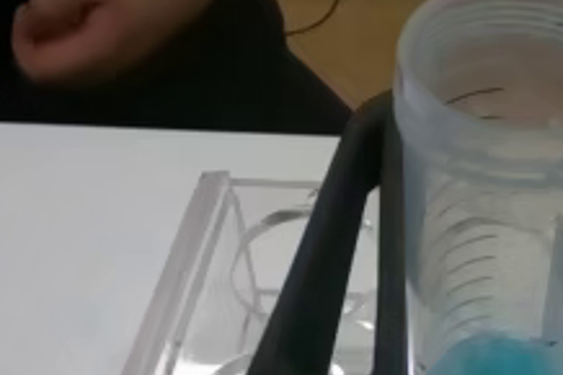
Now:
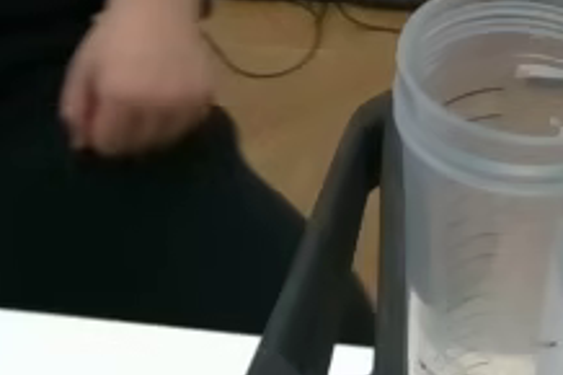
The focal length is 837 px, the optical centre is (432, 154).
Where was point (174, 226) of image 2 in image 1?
[225, 99]
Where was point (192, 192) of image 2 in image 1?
[242, 67]
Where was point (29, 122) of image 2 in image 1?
hidden
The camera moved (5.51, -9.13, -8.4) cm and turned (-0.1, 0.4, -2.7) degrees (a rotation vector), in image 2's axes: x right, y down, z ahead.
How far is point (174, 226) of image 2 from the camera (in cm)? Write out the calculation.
Match in image 1: (225, 99)
Lens distortion: small
Without the rotation = (225, 99) rotated by (0.1, -0.4, 2.7) degrees = (222, 88)
Parallax in y = 88 - 226 = -138 px
Pixels from centre = 88 - 154 = -66 px
Depth = (focal length * move down - pixels from centre * move ahead) / parallax = (837 * (-9.13) - (-66) * (-8.4)) / (-138) = (-7641.81 - 554.4) / (-138) = -8196.21 / (-138) = 59.4 cm
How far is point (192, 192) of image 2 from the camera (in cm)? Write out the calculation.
Match in image 1: (242, 67)
Lens distortion: small
Without the rotation = (242, 67) rotated by (0.1, -0.4, 2.7) degrees = (240, 56)
Parallax in y = 56 - 192 = -136 px
Pixels from centre = 56 - 154 = -98 px
Depth = (focal length * move down - pixels from centre * move ahead) / parallax = (837 * (-9.13) - (-98) * (-8.4)) / (-136) = (-7641.81 - 823.2) / (-136) = -8465.01 / (-136) = 62.2 cm
